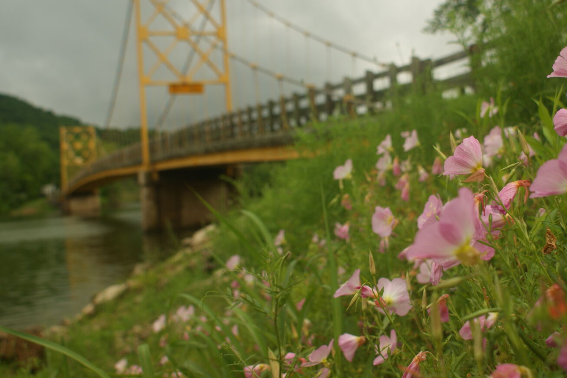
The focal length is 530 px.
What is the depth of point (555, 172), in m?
0.303
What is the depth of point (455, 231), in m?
0.297
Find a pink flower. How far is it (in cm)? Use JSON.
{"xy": [452, 235], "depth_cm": 29.8}
